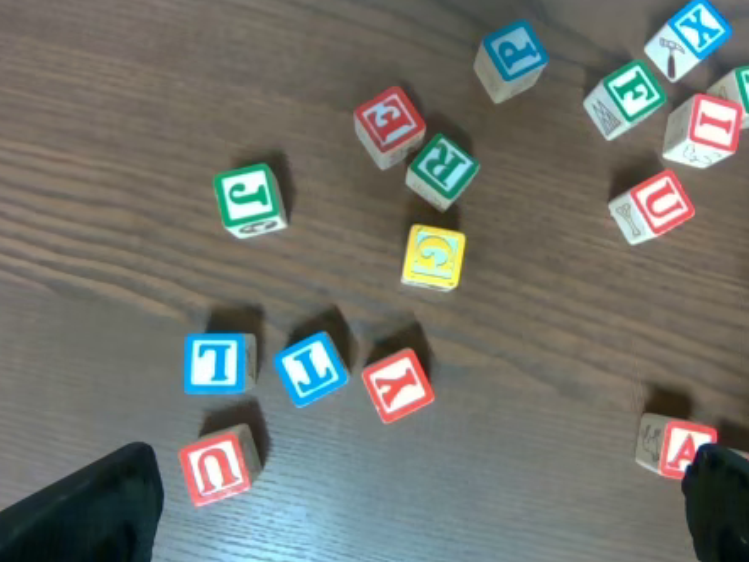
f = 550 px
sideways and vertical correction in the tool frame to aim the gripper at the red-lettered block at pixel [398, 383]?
Left: 1.0 cm; down: 10.1 cm.
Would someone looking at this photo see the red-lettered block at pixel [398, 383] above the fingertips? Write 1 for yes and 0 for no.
1.
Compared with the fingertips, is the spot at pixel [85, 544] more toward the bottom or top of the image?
Bottom.
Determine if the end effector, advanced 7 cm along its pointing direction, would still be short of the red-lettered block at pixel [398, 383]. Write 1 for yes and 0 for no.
1
